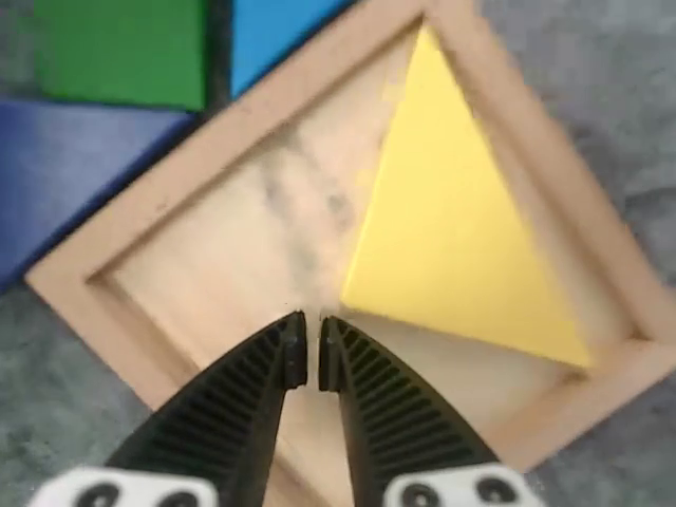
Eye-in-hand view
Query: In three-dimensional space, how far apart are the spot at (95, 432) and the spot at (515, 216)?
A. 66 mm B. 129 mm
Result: B.
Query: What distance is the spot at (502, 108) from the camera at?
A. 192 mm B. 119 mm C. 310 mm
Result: B.
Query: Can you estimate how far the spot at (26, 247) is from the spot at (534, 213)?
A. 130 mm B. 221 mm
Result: A.
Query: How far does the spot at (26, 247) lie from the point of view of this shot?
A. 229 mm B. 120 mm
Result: B.
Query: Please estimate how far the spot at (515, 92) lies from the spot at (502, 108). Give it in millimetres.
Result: 5 mm
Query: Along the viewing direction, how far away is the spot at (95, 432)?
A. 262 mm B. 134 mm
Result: B.
